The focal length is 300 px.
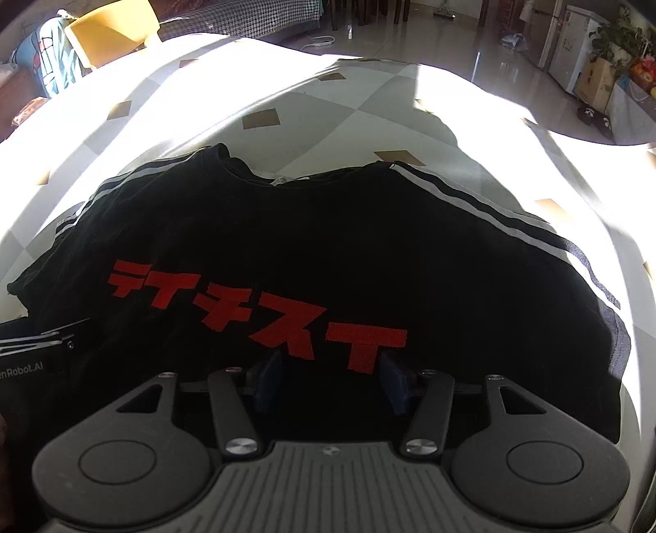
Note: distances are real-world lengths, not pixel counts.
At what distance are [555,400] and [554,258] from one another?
0.344 ft

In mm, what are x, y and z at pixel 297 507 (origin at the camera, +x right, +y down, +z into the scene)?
(-5, 37, 41)

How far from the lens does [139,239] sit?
20.8cm

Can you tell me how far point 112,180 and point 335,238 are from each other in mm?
265

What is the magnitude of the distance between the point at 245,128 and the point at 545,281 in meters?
0.33

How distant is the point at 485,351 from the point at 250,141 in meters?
0.29

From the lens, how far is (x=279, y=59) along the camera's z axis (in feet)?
1.77

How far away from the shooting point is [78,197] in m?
0.31

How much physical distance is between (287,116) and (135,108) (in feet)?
1.06

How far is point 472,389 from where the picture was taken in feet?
0.27

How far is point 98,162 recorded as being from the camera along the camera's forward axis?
34.4 centimetres

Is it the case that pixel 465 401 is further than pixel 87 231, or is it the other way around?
pixel 87 231

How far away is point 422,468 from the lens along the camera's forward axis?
0.161 ft

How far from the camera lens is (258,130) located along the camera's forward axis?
30.5 cm

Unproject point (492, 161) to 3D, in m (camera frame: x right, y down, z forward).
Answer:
(0.208, -0.158, 0.328)

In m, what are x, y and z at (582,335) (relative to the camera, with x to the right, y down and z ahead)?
(0.171, 0.034, 0.152)

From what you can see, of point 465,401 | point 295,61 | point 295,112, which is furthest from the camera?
point 295,61

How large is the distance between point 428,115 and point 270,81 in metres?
0.29

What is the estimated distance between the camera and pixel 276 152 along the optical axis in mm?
282

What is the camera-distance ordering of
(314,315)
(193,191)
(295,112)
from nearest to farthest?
(314,315), (193,191), (295,112)

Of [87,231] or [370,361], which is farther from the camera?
[87,231]

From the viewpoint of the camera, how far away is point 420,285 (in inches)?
7.27

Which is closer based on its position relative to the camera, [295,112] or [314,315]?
[314,315]
